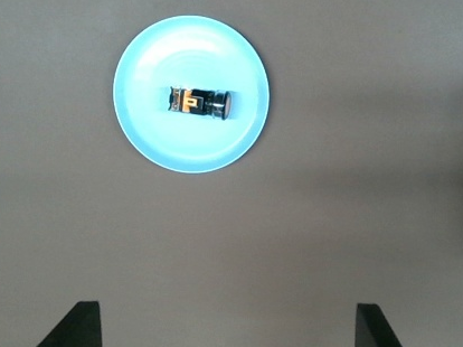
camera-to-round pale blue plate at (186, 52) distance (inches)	20
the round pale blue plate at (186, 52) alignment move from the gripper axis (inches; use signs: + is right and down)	-3, -6
